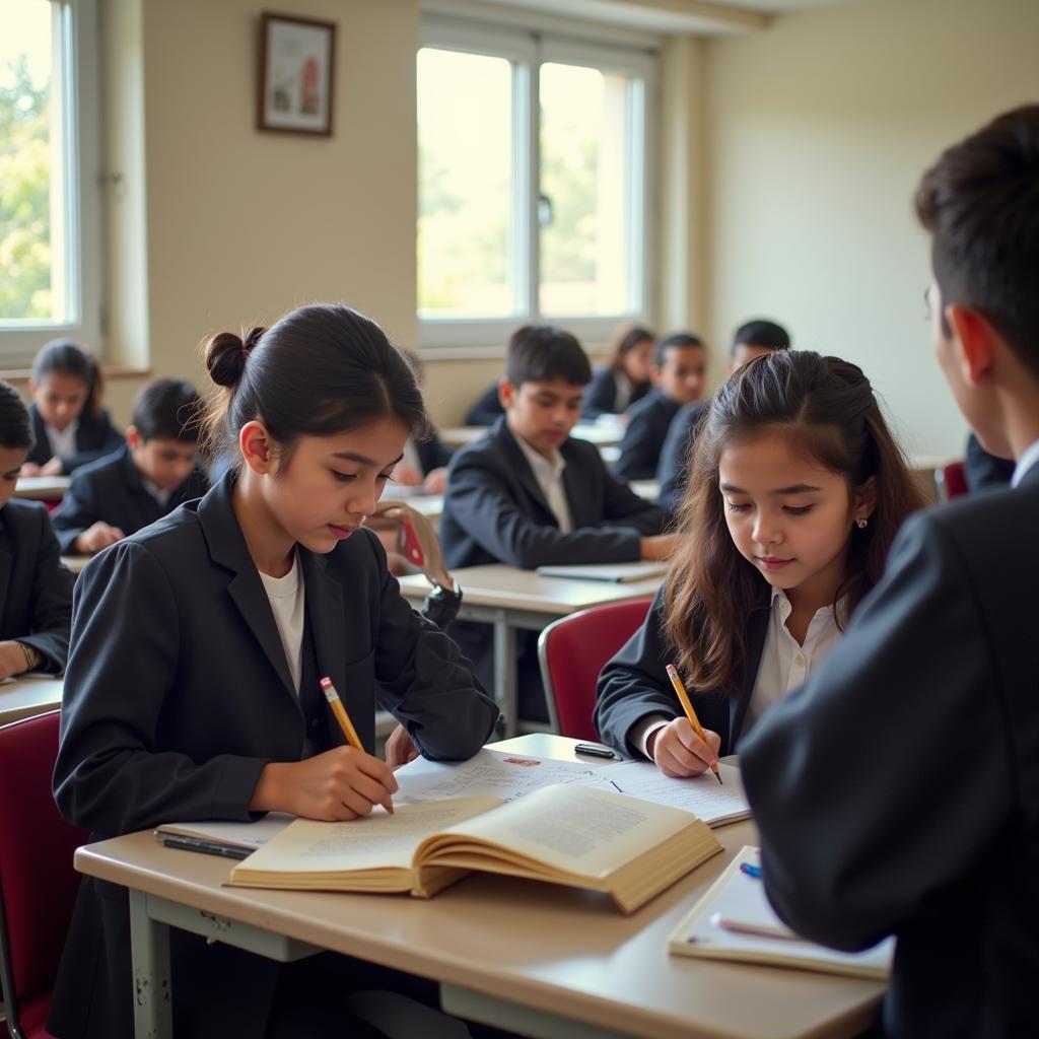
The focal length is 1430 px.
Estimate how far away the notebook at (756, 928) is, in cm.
120.8
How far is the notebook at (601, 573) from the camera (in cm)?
346.1
